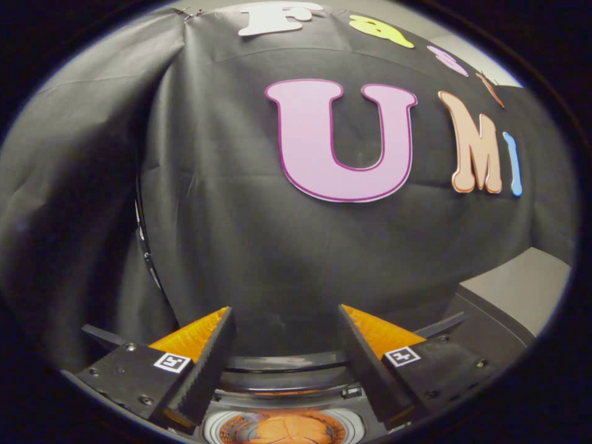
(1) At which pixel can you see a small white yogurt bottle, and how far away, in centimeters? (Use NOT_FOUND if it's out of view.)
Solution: NOT_FOUND
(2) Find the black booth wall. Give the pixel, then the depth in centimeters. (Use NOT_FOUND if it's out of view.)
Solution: x=233, y=234, 37 centimetres
